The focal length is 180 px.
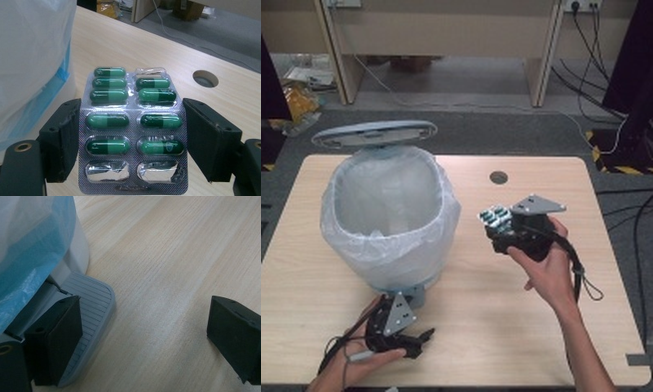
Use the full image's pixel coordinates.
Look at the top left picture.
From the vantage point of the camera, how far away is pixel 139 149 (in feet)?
0.273

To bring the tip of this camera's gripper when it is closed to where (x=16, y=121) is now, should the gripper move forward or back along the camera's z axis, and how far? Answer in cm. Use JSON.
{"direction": "forward", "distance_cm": 5.6}

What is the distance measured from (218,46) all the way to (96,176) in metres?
1.576

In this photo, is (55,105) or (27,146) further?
(55,105)

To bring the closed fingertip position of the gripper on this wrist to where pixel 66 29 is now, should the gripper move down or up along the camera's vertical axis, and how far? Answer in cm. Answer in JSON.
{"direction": "up", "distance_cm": 7.2}

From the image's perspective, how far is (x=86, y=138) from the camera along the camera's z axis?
0.085 m

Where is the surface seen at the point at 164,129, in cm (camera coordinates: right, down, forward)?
(1.6, 1.5, 8.8)

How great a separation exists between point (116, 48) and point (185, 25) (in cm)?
139.6

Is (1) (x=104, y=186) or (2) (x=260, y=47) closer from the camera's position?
(1) (x=104, y=186)

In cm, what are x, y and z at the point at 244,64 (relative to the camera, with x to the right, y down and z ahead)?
(79.5, -23.2, 130.9)

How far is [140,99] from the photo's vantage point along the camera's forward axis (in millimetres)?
95

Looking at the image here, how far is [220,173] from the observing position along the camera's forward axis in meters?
0.074

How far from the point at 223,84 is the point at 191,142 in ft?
1.030

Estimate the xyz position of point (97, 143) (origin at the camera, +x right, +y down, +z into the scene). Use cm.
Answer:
(-1.5, 2.1, 8.1)

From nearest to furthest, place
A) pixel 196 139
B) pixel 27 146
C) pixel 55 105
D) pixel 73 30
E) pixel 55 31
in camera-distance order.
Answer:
1. pixel 27 146
2. pixel 196 139
3. pixel 55 31
4. pixel 55 105
5. pixel 73 30

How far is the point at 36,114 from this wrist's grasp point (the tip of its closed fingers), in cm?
12.7

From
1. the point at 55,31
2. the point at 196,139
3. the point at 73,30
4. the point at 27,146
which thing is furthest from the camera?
the point at 73,30

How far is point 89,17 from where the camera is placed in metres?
0.471

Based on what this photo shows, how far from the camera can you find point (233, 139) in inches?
2.75

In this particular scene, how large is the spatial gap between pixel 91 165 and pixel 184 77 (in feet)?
1.030

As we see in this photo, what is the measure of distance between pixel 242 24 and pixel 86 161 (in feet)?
6.641

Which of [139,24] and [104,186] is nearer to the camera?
[104,186]

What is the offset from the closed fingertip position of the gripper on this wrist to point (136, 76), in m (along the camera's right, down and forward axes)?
(0.005, -0.020, 0.003)

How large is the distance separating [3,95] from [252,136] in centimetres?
33.4

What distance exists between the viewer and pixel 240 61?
132.7cm

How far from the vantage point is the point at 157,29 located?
1508 millimetres

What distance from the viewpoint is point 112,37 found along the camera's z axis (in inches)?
16.58
